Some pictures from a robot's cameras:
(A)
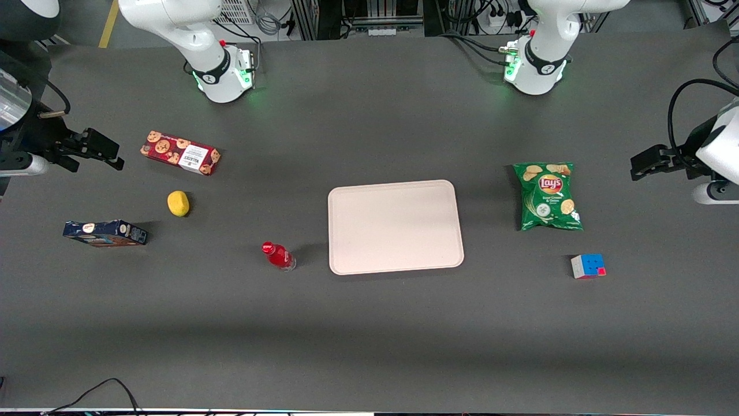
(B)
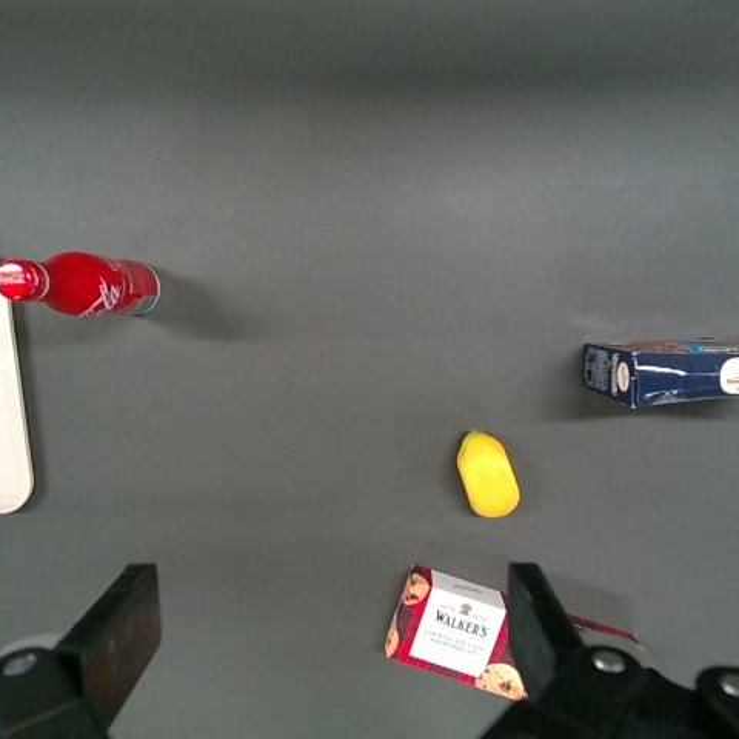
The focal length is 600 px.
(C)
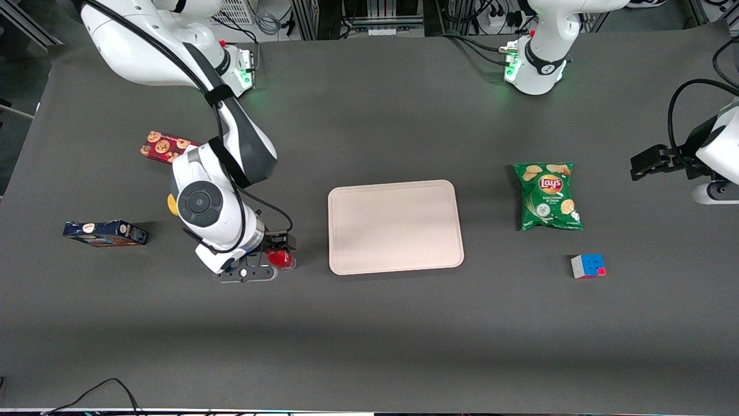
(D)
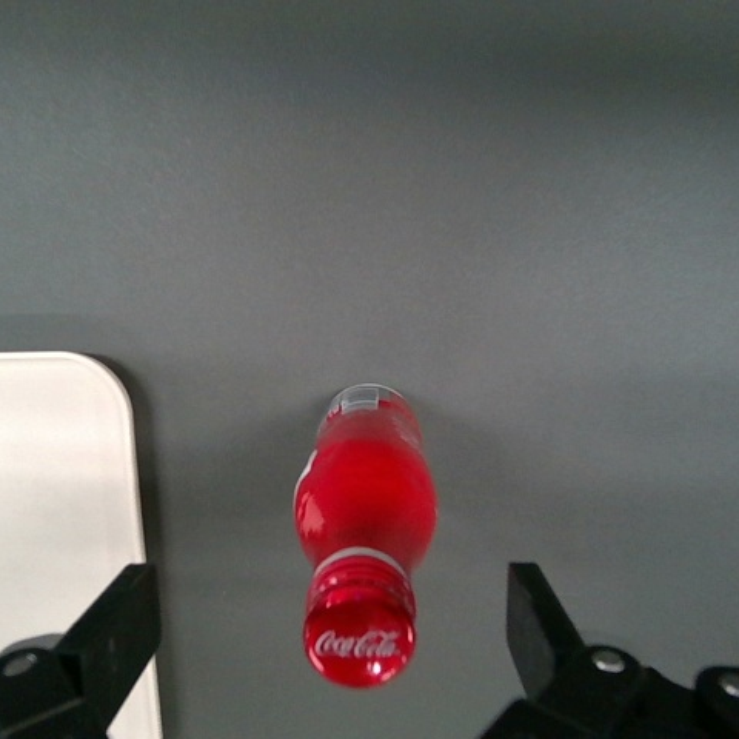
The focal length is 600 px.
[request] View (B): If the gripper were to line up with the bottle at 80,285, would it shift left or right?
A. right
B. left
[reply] B
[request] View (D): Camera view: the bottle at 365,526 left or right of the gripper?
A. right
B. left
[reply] A
